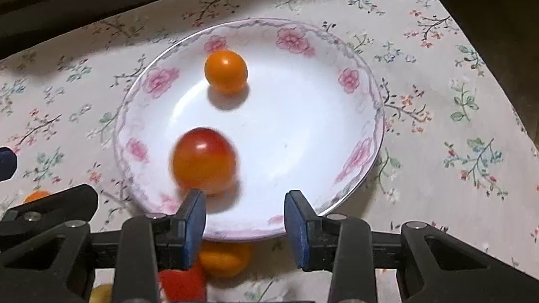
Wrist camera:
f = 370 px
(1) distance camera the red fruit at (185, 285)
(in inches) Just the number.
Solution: 7.6
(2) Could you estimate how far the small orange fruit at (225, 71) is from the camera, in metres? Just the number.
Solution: 0.277
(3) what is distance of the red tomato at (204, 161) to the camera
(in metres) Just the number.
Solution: 0.221
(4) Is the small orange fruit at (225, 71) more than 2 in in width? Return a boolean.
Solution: false
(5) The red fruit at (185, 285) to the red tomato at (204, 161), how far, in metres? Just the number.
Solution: 0.075
